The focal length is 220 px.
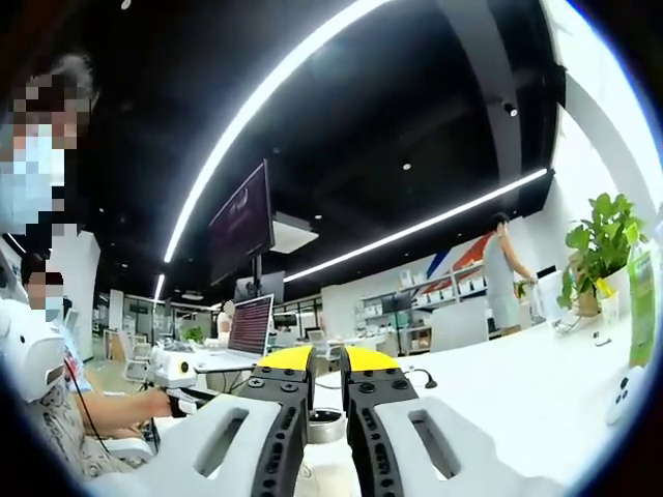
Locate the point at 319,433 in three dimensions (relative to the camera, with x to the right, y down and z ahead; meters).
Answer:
(-0.009, 0.168, 0.142)

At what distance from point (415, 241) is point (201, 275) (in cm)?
568.3

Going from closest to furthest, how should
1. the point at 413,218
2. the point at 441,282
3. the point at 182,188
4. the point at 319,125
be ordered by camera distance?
1. the point at 319,125
2. the point at 182,188
3. the point at 413,218
4. the point at 441,282

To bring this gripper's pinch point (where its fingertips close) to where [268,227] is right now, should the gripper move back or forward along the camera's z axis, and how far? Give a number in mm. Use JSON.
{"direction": "forward", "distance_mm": 564}

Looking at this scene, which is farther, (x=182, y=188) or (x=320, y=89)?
(x=182, y=188)

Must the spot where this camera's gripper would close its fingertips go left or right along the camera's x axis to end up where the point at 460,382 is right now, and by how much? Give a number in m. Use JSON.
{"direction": "right", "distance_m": 0.339}

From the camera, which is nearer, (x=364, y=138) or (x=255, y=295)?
(x=255, y=295)

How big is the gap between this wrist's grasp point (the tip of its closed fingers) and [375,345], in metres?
3.85

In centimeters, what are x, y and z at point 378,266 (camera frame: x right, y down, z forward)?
(131.2, 53.4, 571.1)

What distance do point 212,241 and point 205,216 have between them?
278.3 cm

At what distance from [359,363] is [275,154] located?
2.76m

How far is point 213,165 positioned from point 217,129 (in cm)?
50.6

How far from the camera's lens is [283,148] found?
2403 millimetres

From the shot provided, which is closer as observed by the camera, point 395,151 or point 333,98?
point 333,98

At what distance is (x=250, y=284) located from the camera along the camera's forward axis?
6.554ft

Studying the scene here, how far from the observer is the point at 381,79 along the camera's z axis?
164.3 cm

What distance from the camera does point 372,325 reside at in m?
5.24

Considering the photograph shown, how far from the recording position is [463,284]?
430.2cm

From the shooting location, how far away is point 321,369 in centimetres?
340.8

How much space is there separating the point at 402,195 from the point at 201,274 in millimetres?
5304

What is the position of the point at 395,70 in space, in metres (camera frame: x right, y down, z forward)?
(0.641, -1.719, 1.538)

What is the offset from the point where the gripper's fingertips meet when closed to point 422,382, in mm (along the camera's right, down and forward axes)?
(273, 362, 401)

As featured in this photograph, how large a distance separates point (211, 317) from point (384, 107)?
20.190 feet

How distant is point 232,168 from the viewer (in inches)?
99.93

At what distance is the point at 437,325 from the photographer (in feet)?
4.67

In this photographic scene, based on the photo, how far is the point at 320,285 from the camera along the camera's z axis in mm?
6017

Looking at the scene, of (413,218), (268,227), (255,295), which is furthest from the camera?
(413,218)
